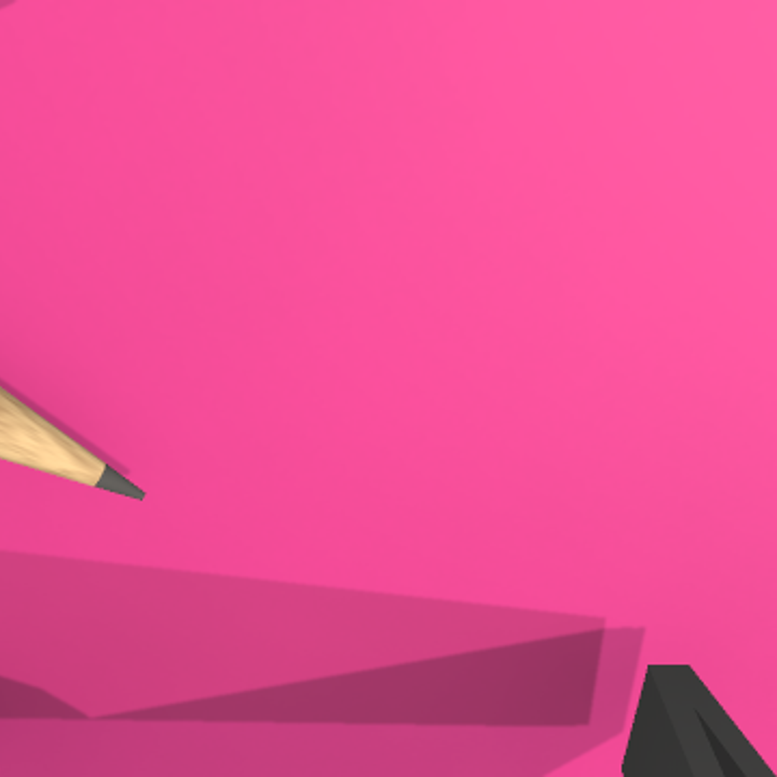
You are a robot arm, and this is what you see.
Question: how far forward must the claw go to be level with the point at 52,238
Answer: Approximately 0.6 centimetres

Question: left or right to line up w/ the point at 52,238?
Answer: Left

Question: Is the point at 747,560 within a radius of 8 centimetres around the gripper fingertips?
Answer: Yep

